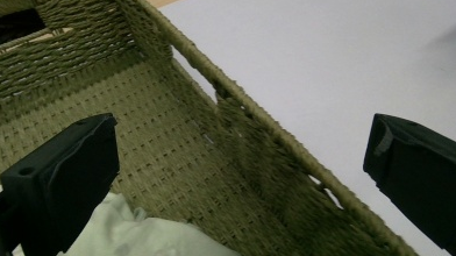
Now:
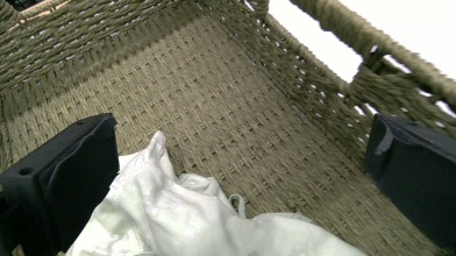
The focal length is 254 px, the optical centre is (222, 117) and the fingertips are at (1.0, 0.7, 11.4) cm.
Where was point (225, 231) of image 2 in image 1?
[107, 229]
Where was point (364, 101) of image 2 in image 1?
[228, 122]
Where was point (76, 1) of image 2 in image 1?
[26, 46]
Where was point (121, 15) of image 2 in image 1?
[69, 59]
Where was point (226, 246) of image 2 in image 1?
[102, 239]
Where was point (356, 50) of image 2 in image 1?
[209, 81]
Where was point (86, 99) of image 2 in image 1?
[25, 129]
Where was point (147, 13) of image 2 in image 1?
[93, 58]
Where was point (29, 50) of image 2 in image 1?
out of view
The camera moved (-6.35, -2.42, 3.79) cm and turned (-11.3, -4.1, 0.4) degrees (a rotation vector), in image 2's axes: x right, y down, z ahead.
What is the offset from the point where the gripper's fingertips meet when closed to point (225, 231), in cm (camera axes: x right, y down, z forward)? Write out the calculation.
Match in image 1: (107, 229)
Lens distortion: small
Corrected for the turn = (107, 229) rotated by (11.3, 4.1, -0.4) degrees = (135, 172)
Shift in x = 135 − 225 = -90 px
Pixels from centre = 135 − 222 = -87 px
Depth = (focal length × move right − pixels from centre × move ahead) ÷ shift = (254 × (-6.35) − (-87) × 3.79) ÷ (-90) = (-1612.9 − (-329.73)) ÷ (-90) = -1283.17 ÷ (-90) = 14.3 cm
Right of the camera = (x − centre x) × depth ÷ focal length = (225 − 222) × 14.3 ÷ 254 = 0.2 cm
Down from the camera = (y − centre y) × depth ÷ focal length = (231 − 117) × 14.3 ÷ 254 = 6.4 cm
Offset = (right, down, depth) − fingertips = (0.2, 6.4, 14.3) − (1.0, 0.7, 11.4) = (-0.8, 5.7, 2.9) cm
Between the fingers? no
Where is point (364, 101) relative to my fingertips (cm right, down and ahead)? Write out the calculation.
Match in image 1: (228, 122)
Lens distortion: small
Corrected for the turn = (228, 122) rotated by (11.3, 4.1, -0.4) degrees = (246, 71)
Shift in x = 246 − 364 = -118 px
Pixels from centre = 246 − 222 = 24 px
Depth = (focal length × move right − pixels from centre × move ahead) ÷ shift = (254 × (-6.35) − 24 × 3.79) ÷ (-118) = (-1612.9 − 90.96) ÷ (-118) = -1703.86 ÷ (-118) = 14.4 cm
Right of the camera = (x − centre x) × depth ÷ focal length = (364 − 222) × 14.4 ÷ 254 = 8.1 cm
Down from the camera = (y − centre y) × depth ÷ focal length = (101 − 117) × 14.4 ÷ 254 = -0.9 cm
Offset = (right, down, depth) − fingertips = (8.1, -0.9, 14.4) − (1.0, 0.7, 11.4) = (7.1, -1.6, 3.0) cm
Between the fingers? no
